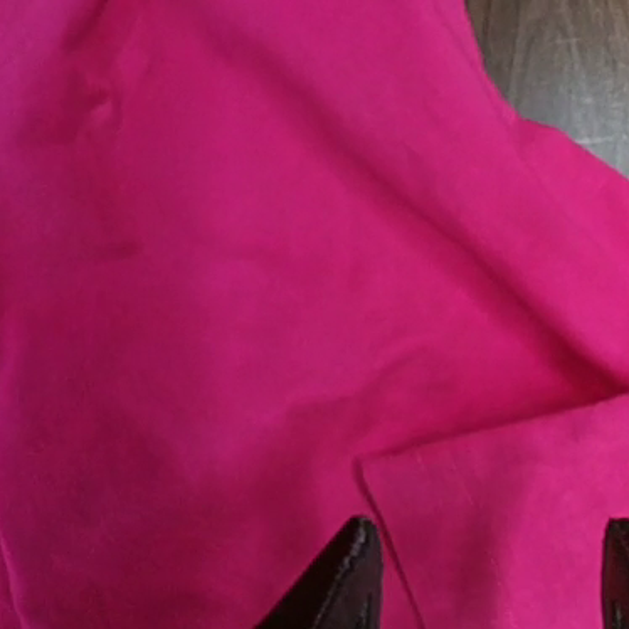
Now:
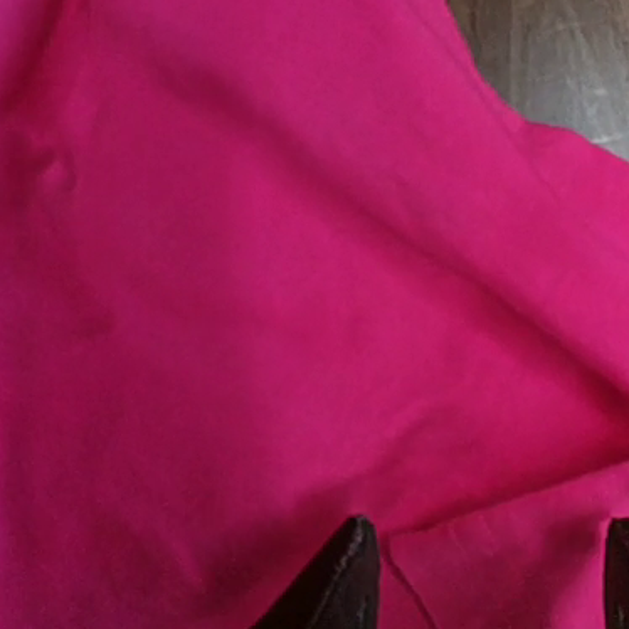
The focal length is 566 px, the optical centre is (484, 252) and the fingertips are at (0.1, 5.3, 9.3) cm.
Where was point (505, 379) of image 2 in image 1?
[478, 329]
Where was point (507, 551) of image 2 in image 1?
[465, 480]
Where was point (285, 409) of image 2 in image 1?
[288, 339]
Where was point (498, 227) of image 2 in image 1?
[488, 201]
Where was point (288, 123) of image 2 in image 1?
[321, 94]
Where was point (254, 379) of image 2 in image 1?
[265, 310]
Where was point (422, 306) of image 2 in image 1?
[417, 262]
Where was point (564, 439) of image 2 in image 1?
[525, 390]
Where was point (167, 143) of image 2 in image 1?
[211, 99]
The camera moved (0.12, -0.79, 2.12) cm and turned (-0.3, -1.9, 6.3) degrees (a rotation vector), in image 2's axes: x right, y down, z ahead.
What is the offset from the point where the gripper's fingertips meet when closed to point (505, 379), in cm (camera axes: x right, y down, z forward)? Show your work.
In image 1: (478, 329)
Lens distortion: small
With the camera's turn undone = (478, 329) rotated by (0.3, 1.9, -6.3) degrees = (505, 325)
Parallax in y = 325 - 379 = -54 px
Pixels from centre = 325 - 252 = 73 px
Depth = (focal length * move down - pixels from centre * move ahead) / parallax = (566 * (-0.79) - 73 * 2.12) / (-54) = (-447.14 - 154.76) / (-54) = -601.9 / (-54) = 11.1 cm
Right of the camera = (x - centre x) * depth / focal length = (505 - 484) * 11.1 / 566 = 0.4 cm
Down from the camera = (y - centre y) * depth / focal length = (379 - 252) * 11.1 / 566 = 2.5 cm
Offset = (right, down, depth) - fingertips = (0.4, 2.5, 11.1) - (0.1, 5.3, 9.3) = (0.3, -2.8, 1.8) cm
Is that point where the fingertips would close? no
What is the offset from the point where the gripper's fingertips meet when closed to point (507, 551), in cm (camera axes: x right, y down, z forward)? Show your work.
In image 1: (465, 480)
Lens distortion: too large to triangulate
Depth: about 10.7 cm
Right of the camera: about 0.5 cm
Down from the camera: about 6.2 cm
Offset = (right, down, depth) - fingertips = (0.5, 6.2, 10.7) - (0.1, 5.3, 9.3) = (0.4, 0.9, 1.4) cm
Is that point where the fingertips would close? maybe
